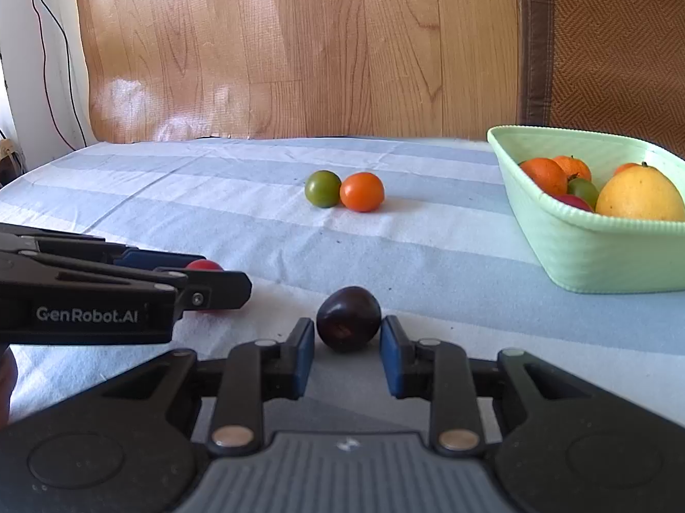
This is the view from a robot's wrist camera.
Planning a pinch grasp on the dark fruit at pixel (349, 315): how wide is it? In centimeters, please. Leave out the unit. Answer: 2.7
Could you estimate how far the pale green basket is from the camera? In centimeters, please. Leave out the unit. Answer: 15.6
